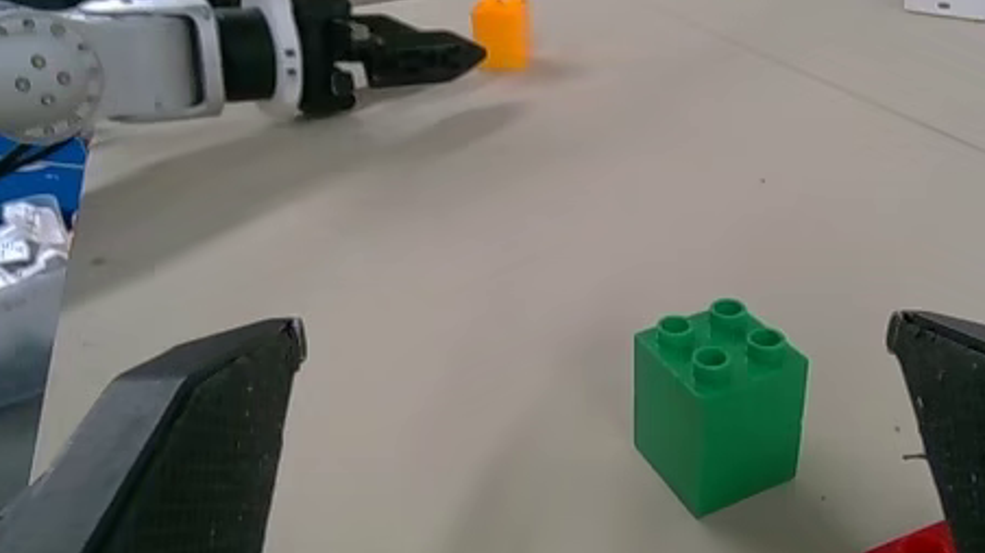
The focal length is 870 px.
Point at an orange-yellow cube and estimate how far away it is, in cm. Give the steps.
Position in the image: (497, 16)
Opposite edges: (473, 31), (528, 31)
Size in pixels = 528 − 473 = 55 px
Actual size ≈ 3.4 cm
Depth = focal length × actual size ÷ size in pixels = 870 × 3.4 ÷ 55 = 53.8 cm
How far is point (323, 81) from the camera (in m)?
0.464
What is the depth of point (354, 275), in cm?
33.0
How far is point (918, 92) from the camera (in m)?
0.471
